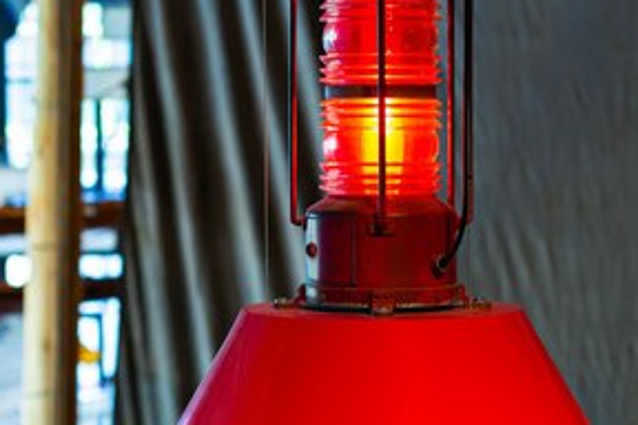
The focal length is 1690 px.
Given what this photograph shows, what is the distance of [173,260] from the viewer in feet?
8.21

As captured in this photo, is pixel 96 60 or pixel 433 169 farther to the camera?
pixel 96 60

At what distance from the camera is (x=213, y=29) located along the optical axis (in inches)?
98.0

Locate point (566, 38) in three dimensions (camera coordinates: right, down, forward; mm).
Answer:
(358, -253, 2454)

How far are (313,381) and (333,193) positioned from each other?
0.52ft

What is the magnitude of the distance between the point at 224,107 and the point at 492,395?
1467mm

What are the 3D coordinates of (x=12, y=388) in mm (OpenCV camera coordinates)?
(-2256, 1295, 12393)

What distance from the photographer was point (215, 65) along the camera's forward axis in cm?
249

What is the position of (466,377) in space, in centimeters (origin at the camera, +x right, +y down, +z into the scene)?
(9, 10, 107)

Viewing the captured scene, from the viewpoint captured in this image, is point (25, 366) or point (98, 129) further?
point (98, 129)

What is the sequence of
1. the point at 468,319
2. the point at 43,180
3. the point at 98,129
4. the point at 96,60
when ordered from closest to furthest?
the point at 468,319, the point at 43,180, the point at 98,129, the point at 96,60

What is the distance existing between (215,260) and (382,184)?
1.39m

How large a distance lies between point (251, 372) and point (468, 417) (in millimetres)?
146

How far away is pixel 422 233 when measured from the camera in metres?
1.13

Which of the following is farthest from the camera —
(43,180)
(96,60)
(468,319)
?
(96,60)

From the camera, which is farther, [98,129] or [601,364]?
[98,129]

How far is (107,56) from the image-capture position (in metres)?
15.7

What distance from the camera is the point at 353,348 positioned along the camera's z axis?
1069 mm

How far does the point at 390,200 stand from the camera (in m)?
1.14

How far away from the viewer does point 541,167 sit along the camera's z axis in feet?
8.06

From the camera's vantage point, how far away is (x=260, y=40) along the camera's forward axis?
2.48m

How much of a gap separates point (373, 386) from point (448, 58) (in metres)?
0.26

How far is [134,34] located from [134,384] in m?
0.52
